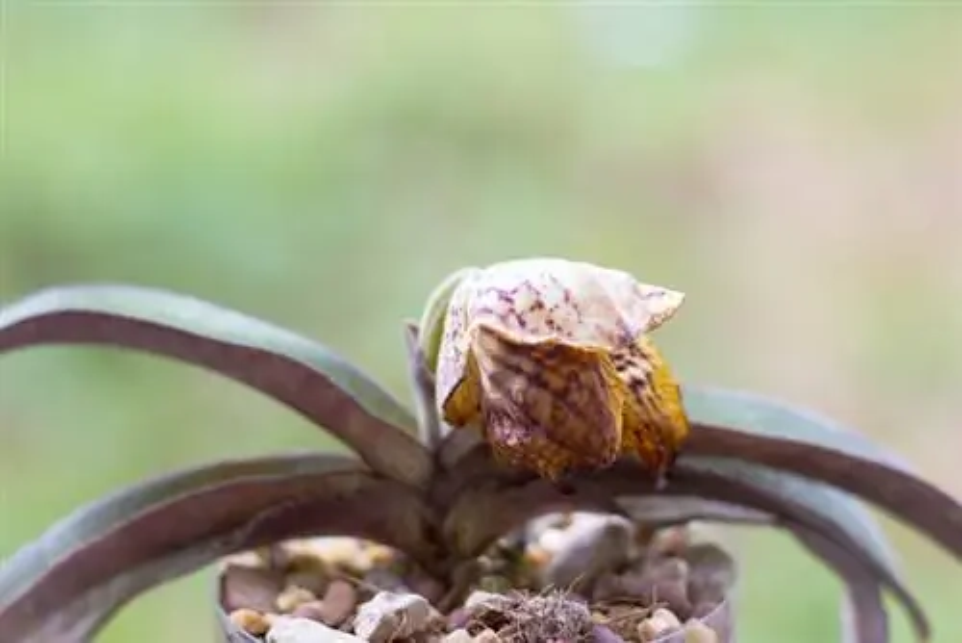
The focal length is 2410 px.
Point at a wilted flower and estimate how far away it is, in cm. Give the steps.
Position in the image: (560, 366)
Edges: (445, 318), (685, 416)
Apparent size = √((685 - 445)² + (416 - 318)²) = 259 px
Actual size ≈ 3.5 cm
Distance = focal length × actual size / apparent size = 2410 × 3.5 / 259 = 32.6 cm
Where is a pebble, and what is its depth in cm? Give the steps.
Position in the image: (589, 551)
Edges: (545, 582), (630, 522)
Apparent size = √((630 - 545)² + (582 - 522)²) = 104 px
Actual size ≈ 1.6 cm
Distance = focal length × actual size / apparent size = 2410 × 1.6 / 104 = 37.1 cm
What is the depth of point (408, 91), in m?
0.461
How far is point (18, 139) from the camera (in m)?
0.447
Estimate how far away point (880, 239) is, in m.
0.467
